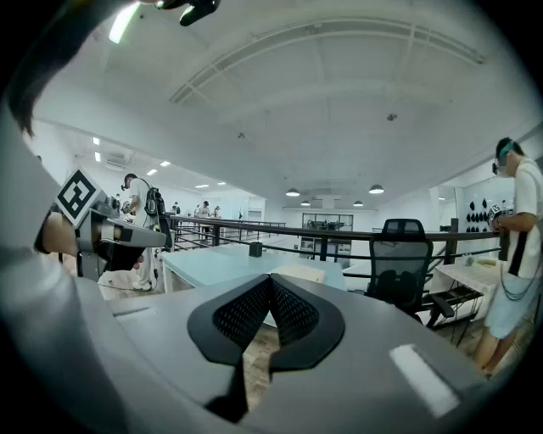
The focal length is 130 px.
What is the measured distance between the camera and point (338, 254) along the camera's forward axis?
1.11m

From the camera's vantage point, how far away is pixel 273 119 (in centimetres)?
271.1

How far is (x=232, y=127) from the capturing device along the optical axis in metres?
2.87

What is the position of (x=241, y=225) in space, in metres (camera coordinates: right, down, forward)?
(-0.379, 0.149, 1.554)

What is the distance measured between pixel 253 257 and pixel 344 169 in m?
4.83

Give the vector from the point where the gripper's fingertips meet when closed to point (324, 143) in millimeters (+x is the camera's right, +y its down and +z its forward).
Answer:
(1554, -2125, 3241)

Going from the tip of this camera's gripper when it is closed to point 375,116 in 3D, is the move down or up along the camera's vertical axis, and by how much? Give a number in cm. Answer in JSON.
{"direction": "up", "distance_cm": 229.4}

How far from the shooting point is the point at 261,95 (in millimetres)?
2068

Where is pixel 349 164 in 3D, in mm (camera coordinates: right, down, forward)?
(2741, -1755, 3936)

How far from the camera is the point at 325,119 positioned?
8.357ft

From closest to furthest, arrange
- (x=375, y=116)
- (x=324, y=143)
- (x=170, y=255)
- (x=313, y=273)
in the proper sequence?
1. (x=313, y=273)
2. (x=170, y=255)
3. (x=375, y=116)
4. (x=324, y=143)

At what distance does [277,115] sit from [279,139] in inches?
32.23

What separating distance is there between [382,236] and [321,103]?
2.91 metres

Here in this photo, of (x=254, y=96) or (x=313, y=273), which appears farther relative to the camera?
(x=254, y=96)

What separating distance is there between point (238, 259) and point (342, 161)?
4558mm

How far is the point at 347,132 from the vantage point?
2761mm

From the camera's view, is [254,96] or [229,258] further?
[254,96]

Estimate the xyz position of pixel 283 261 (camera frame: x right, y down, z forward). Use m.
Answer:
(0.095, 0.386, 0.994)

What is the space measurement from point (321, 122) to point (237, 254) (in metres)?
3.43

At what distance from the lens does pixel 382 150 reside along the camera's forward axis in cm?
286.9

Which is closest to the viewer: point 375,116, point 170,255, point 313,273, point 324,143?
point 313,273

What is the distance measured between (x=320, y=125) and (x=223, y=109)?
2.37 meters

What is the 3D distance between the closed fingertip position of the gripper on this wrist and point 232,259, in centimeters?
92.6

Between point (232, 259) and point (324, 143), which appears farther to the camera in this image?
point (324, 143)

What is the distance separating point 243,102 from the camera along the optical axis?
7.240ft

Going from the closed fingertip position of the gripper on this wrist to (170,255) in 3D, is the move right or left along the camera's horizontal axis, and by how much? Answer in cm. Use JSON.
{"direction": "left", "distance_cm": 75.1}

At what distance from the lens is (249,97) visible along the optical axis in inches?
83.29
